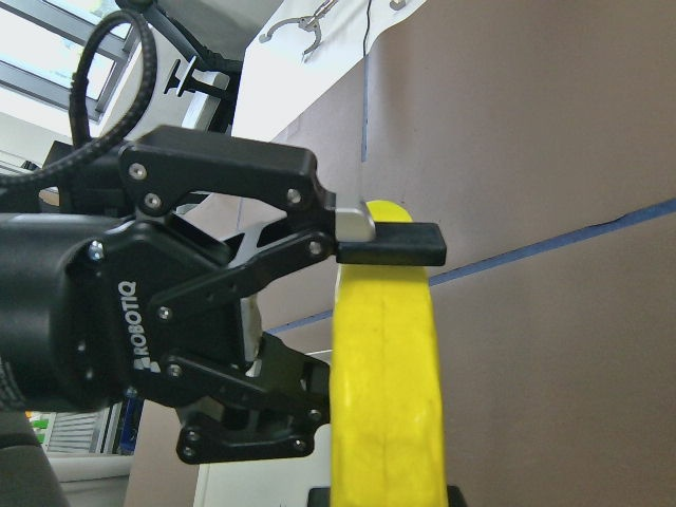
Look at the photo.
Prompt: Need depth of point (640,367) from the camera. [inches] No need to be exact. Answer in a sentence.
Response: From the lens, point (640,367) is about 13 inches away.

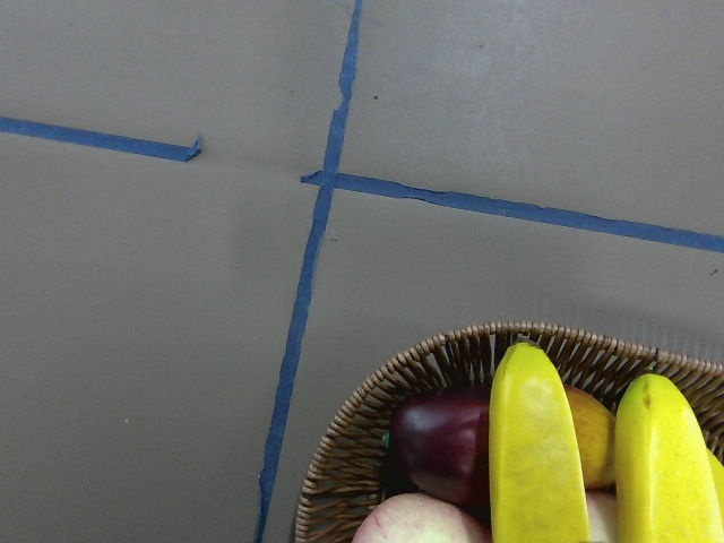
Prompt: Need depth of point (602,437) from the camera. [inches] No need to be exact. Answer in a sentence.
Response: From the lens, point (602,437) is about 10 inches away.

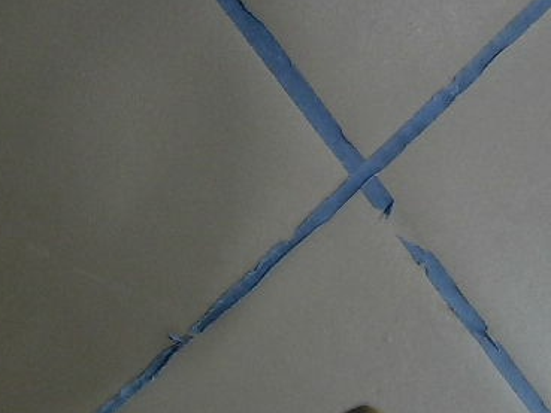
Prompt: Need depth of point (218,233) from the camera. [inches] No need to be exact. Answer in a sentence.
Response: From the lens, point (218,233) is about 12 inches away.

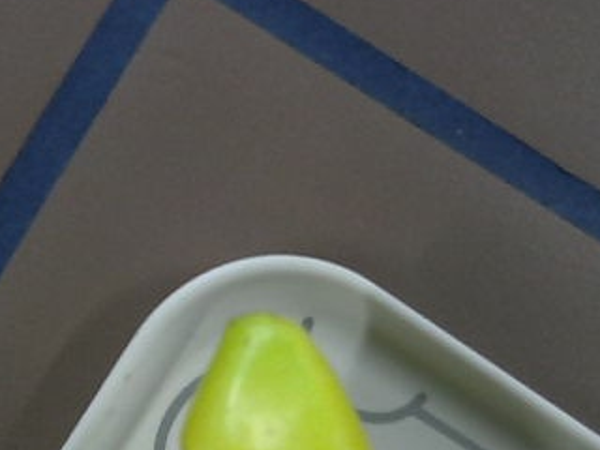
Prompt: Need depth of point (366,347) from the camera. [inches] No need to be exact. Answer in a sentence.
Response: From the lens, point (366,347) is about 7 inches away.

